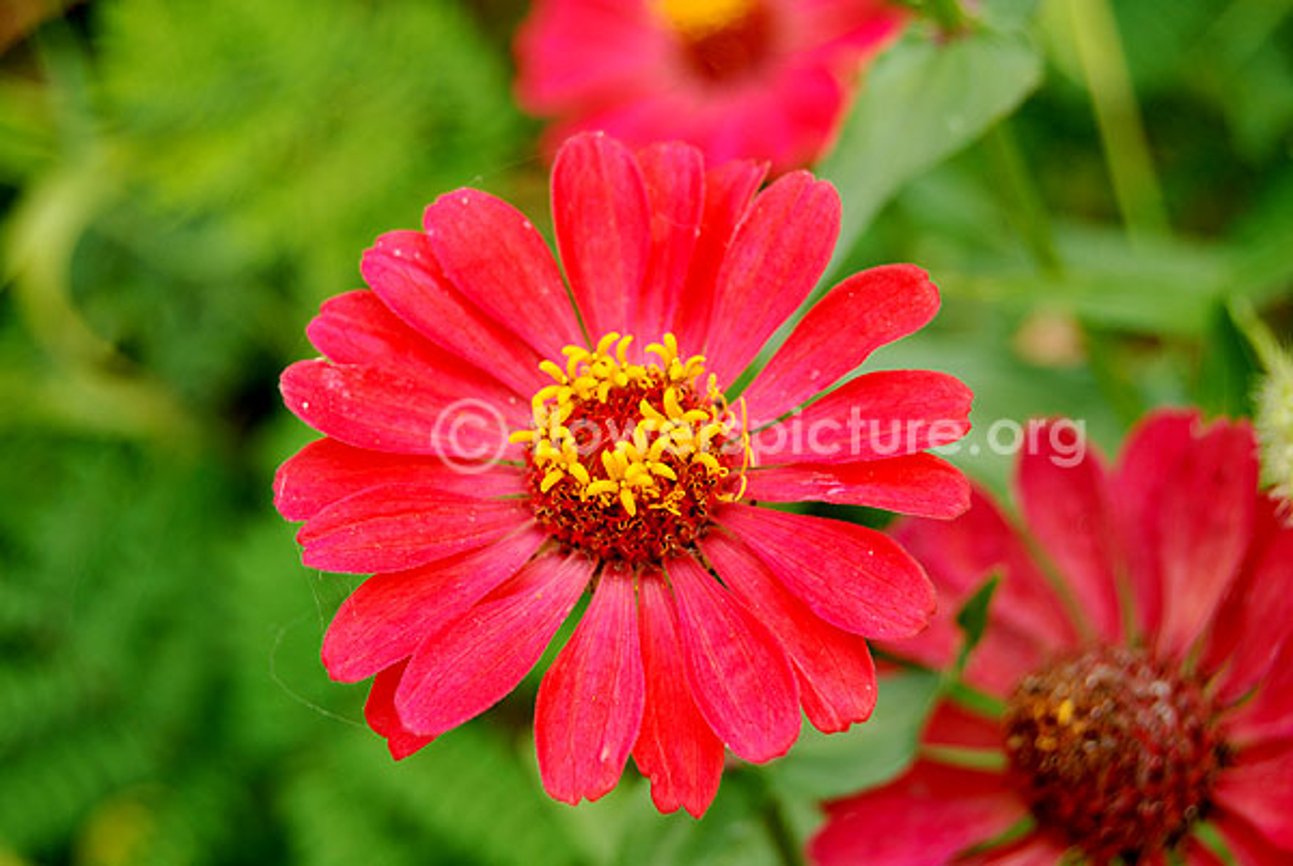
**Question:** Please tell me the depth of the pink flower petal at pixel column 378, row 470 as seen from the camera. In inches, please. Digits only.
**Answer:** 6.3

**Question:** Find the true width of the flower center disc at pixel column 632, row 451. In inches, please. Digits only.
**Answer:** 0.8

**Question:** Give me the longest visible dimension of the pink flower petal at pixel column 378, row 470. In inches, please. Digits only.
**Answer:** 0.8

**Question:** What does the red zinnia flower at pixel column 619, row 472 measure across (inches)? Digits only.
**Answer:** 2.3

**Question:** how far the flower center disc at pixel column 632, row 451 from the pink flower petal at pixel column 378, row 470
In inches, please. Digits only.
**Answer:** 0.9

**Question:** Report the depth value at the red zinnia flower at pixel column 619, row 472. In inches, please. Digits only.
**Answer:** 6.5

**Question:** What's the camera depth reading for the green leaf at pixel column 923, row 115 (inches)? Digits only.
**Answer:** 7.7

